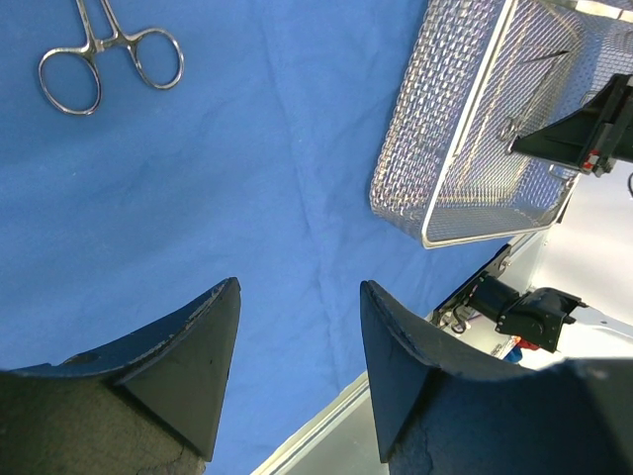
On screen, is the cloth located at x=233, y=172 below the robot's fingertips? no
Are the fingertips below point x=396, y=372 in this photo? no
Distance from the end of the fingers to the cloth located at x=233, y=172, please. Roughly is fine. 12 centimetres
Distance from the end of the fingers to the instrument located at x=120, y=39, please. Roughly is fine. 14 centimetres
